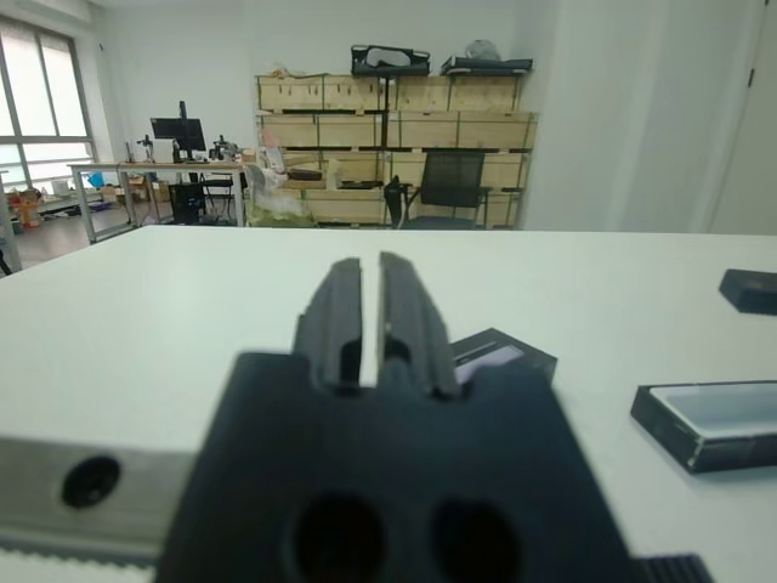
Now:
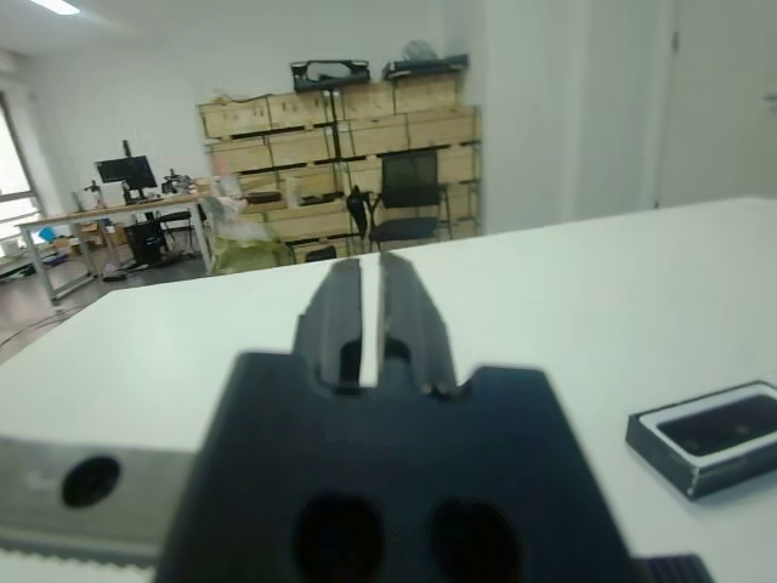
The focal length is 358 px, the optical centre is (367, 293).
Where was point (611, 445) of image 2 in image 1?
[615, 417]
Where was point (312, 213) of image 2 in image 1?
[349, 197]
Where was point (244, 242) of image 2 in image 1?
[278, 214]
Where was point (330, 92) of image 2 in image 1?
[386, 80]
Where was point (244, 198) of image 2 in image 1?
[286, 173]
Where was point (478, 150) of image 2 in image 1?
[527, 158]
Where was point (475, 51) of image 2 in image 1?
[540, 57]
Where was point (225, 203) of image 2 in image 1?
[267, 175]
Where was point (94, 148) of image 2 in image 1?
[152, 106]
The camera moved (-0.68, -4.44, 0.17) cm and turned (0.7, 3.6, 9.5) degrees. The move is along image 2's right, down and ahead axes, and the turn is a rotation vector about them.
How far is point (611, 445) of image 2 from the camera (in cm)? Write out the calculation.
Match in image 1: (615, 417)
Lens distortion: small
Corrected for the turn = (615, 417) rotated by (-0.7, -3.6, -9.5) degrees = (600, 377)
Disparity in y = 377 − 445 = -68 px
Pixels from centre = 377 − 293 = 84 px
Depth = (focal length × move down − pixels from centre × move ahead) ÷ disparity = (358 × (-4.44) − 84 × 0.17) ÷ (-68) = (-1589.52 − 14.28) ÷ (-68) = -1603.8 ÷ (-68) = 23.6 cm
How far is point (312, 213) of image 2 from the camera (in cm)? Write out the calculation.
Match in image 1: (349, 197)
Lens distortion: small
Corrected for the turn = (349, 197) rotated by (-0.7, -3.6, -9.5) degrees = (311, 207)
Disparity in y = 207 − 213 = -6 px, too small to triangulate
Estimated depth ≈ 269.0 cm
